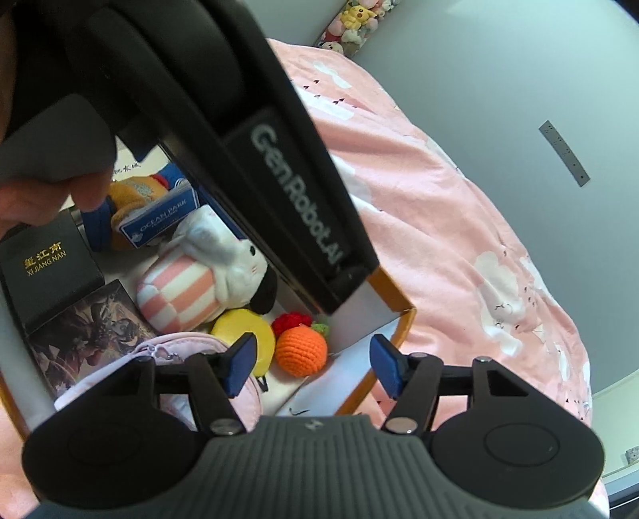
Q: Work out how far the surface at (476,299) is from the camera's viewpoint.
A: 374 millimetres.
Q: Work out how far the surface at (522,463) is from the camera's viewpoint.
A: 37 millimetres.
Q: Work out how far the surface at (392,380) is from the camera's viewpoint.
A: 95 millimetres.
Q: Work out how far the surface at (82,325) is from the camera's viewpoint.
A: 156 millimetres.
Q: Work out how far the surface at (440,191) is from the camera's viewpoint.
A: 399 millimetres.
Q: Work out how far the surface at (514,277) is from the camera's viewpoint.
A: 465 millimetres.
